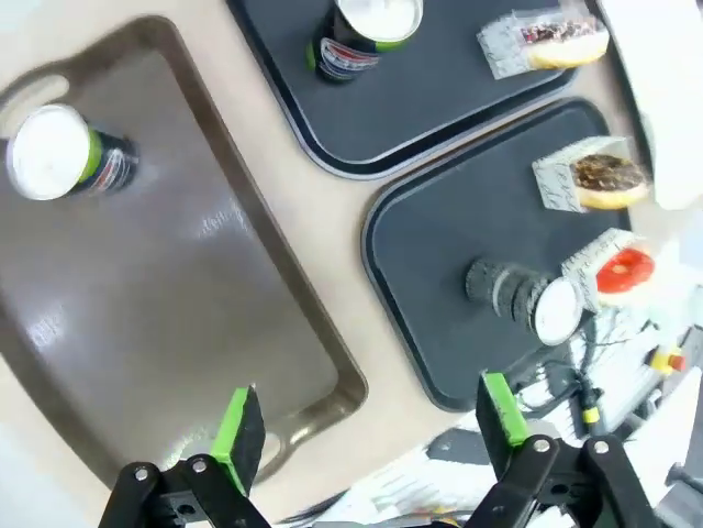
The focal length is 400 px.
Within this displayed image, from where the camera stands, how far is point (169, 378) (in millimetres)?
323

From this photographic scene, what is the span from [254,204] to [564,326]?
270mm

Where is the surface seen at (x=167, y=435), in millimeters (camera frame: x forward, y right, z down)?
(335, -185, 145)

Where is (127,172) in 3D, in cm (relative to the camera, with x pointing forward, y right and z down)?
(25.5, -17.3, -8.4)

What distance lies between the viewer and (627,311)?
720mm

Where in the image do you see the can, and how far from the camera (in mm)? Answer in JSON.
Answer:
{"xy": [56, 164], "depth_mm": 159}

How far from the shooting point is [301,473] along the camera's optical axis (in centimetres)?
39.1

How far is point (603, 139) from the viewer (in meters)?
0.380

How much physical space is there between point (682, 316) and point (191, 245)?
35.97 inches

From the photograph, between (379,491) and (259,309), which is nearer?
(259,309)

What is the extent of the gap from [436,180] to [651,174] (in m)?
0.365

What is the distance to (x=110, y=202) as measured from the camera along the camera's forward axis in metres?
0.273

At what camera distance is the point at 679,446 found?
946 mm

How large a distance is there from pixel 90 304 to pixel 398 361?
0.966 feet

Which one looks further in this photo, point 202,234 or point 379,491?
point 379,491

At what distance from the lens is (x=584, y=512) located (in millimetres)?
84

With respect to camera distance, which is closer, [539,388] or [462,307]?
[462,307]

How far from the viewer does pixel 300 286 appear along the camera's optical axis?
0.332 metres
